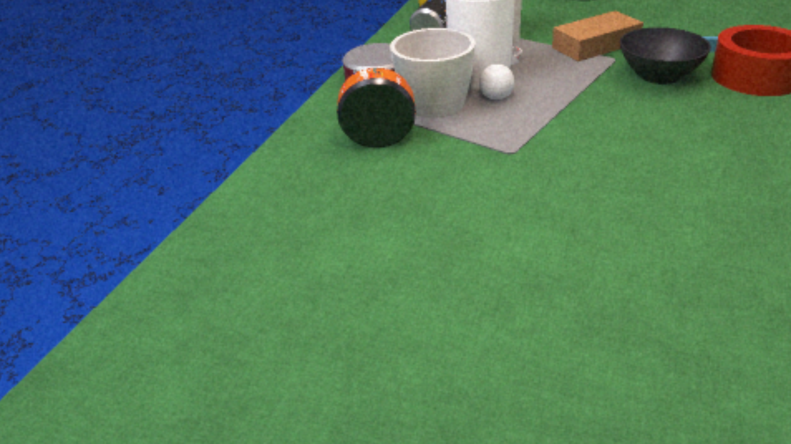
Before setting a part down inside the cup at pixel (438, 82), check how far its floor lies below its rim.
3 inches.

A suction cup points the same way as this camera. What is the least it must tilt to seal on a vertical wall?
37 degrees.

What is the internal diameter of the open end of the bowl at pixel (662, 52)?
4 inches.

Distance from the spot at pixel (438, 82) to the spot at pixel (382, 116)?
3 inches.

